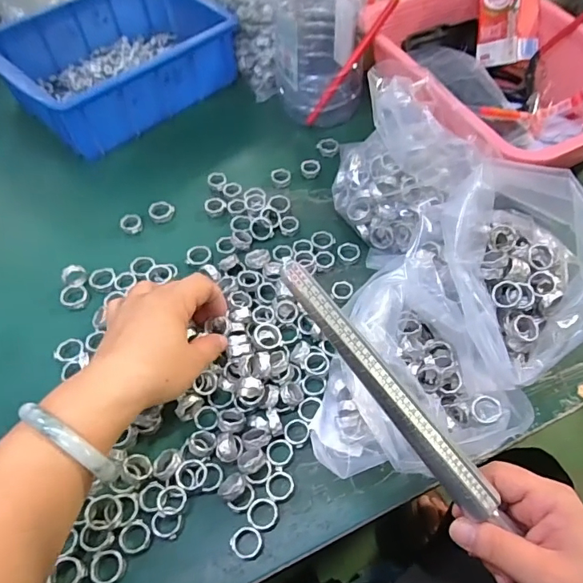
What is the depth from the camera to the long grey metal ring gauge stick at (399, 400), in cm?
24.4
